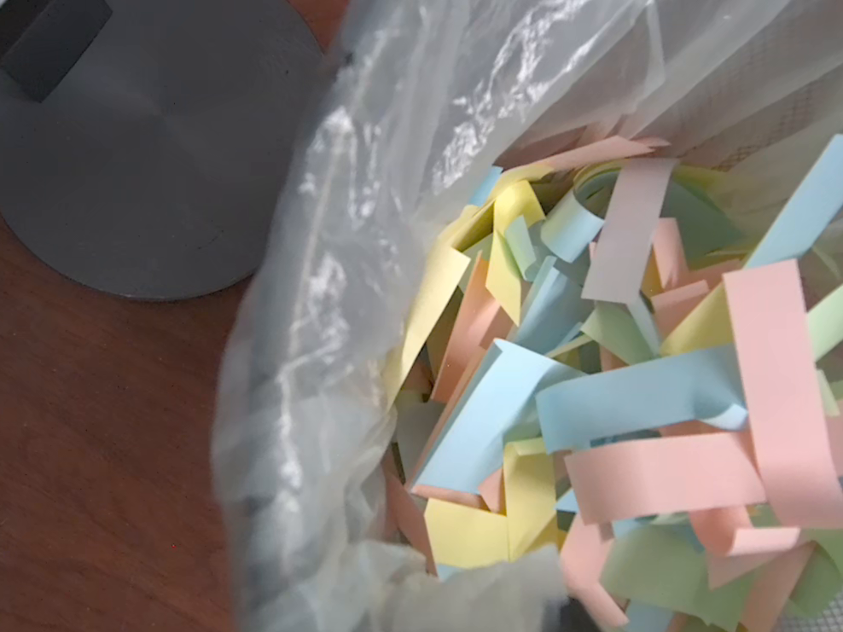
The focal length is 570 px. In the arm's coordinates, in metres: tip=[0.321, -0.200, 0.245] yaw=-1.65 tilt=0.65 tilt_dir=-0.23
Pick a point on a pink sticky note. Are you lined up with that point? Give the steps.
Pink sticky note: at (807, 500)
Spot straight below the gripper: (400, 495)
Offset right in the image ~ 0.110 m
Offset up in the image ~ 0.005 m
Image right, in the arm's axes = (cos(yaw), sin(yaw)) = (cos(-1.65), sin(-1.65)) = (-0.079, -0.997)
Image up, in the arm's axes = (-sin(yaw), cos(yaw)) = (0.997, -0.079)
Move = offset right * image right + offset up * image up = 0.110 * (-0.079, -0.997) + 0.005 * (0.997, -0.079) = (-0.004, -0.110) m
Target = tip + move = (0.321, -0.200) + (-0.004, -0.110) = (0.317, -0.310) m
Length of the move = sqrt((-0.004)**2 + (-0.110)**2) = 0.110 m
Lined up (within 0.02 m)? 0.110 >= 0.02, so no
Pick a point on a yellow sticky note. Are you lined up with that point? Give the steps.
Yellow sticky note: at (466, 531)
Spot straight below the gripper: (400, 495)
Offset right in the image ~ 0.023 m
Offset up in the image ~ -0.012 m
Image right, in the arm's axes = (cos(yaw), sin(yaw)) = (cos(-1.65), sin(-1.65)) = (-0.079, -0.997)
Image up, in the arm's axes = (-sin(yaw), cos(yaw)) = (0.997, -0.079)
Move = offset right * image right + offset up * image up = 0.023 * (-0.079, -0.997) + (-0.012) * (0.997, -0.079) = (-0.014, -0.022) m
Target = tip + move = (0.321, -0.200) + (-0.014, -0.022) = (0.307, -0.222) m
Length of the move = sqrt((-0.014)**2 + (-0.022)**2) = 0.026 m
Lined up (within 0.02 m)? 0.026 >= 0.02, so no
